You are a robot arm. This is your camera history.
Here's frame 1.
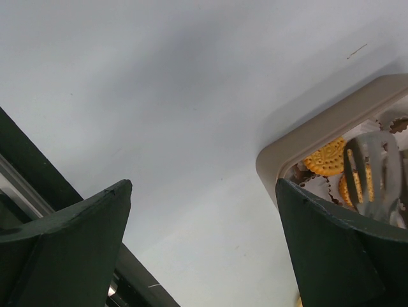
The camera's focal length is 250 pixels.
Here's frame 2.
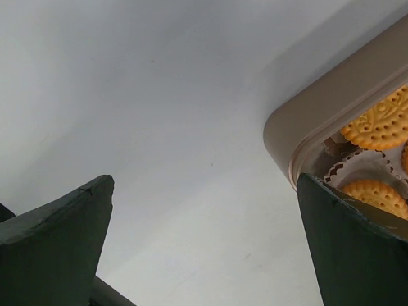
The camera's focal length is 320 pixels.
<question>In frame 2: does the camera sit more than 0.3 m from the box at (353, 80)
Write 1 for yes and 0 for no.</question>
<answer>0</answer>
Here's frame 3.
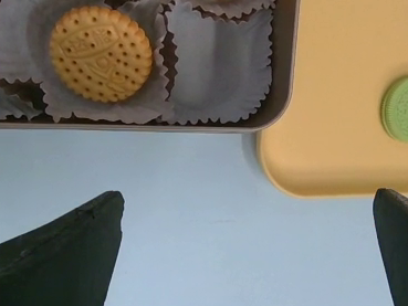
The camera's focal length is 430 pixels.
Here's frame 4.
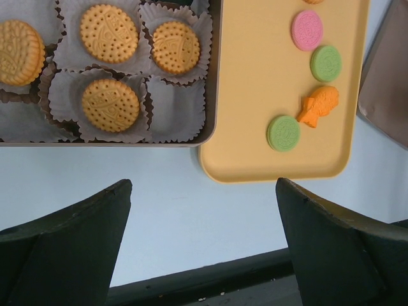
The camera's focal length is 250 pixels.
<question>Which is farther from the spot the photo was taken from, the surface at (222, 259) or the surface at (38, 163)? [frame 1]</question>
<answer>The surface at (222, 259).</answer>
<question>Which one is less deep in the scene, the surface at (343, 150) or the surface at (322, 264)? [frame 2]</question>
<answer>The surface at (322, 264).</answer>
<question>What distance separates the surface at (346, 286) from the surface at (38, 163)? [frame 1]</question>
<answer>About 0.262 m.</answer>
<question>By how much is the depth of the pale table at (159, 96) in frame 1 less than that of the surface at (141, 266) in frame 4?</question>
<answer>0.037 m.</answer>
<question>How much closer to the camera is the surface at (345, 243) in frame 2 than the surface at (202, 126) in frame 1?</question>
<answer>0.149 m.</answer>
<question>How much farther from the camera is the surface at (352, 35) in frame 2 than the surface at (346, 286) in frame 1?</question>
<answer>0.118 m.</answer>
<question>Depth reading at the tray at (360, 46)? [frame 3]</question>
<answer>About 0.265 m.</answer>
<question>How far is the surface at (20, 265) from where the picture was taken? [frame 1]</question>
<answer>About 0.060 m.</answer>
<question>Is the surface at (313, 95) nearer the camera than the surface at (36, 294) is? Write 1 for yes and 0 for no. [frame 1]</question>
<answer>0</answer>
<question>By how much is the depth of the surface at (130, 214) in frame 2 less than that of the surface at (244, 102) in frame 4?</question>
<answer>0.056 m.</answer>
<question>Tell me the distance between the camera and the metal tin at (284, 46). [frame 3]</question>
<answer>About 0.213 m.</answer>
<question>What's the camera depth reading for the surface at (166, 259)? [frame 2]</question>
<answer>About 0.247 m.</answer>
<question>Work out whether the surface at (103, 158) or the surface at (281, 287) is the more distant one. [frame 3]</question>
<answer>The surface at (281, 287).</answer>
